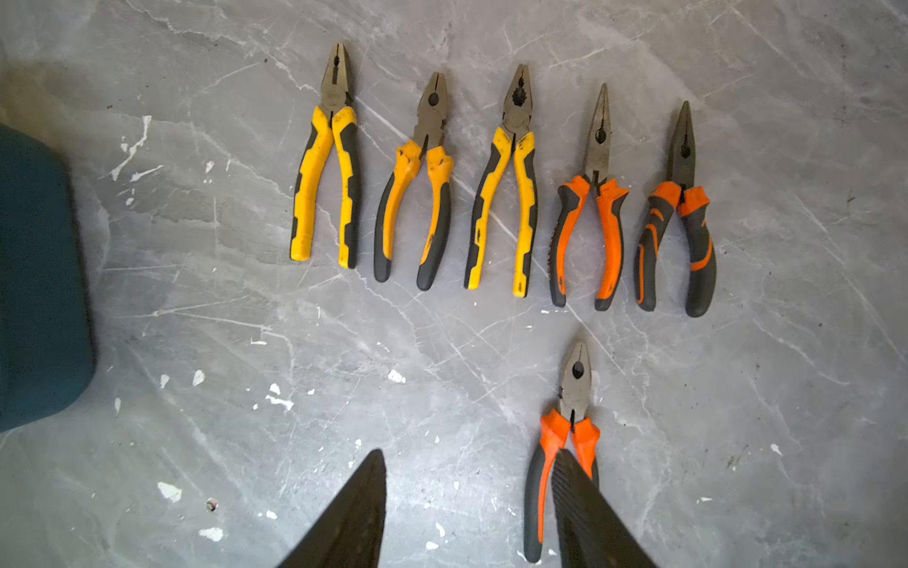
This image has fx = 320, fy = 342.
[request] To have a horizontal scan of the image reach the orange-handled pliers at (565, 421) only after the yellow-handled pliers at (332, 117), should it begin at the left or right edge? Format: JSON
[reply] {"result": "left"}
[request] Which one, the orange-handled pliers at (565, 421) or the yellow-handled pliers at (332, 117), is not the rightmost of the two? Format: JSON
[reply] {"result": "the yellow-handled pliers"}
